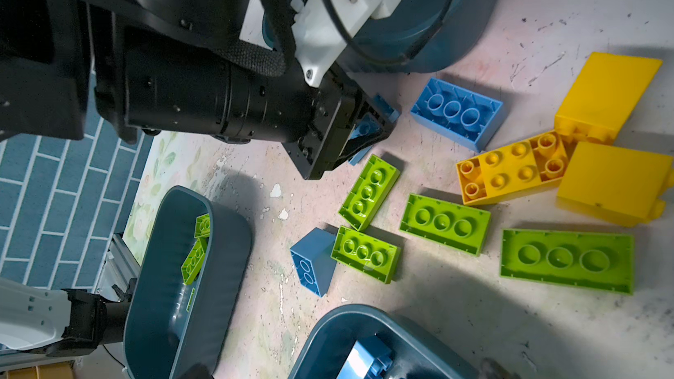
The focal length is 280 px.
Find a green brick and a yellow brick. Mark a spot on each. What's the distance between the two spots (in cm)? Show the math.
Green brick: at (360, 251), depth ≈ 25.3 cm
Yellow brick: at (614, 79), depth ≈ 15.5 cm
Gap in the image plane ≈ 16.8 cm
Depth gap = 25.3 − 15.5 = 9.8 cm
Total distance = √(gap in the image plane² + depth gap²) = √(16.8² + 9.8²) = 19.4 cm
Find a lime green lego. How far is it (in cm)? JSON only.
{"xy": [584, 260], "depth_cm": 16.5}
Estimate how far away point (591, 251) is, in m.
0.162
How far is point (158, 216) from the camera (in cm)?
40.3
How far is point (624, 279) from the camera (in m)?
0.154
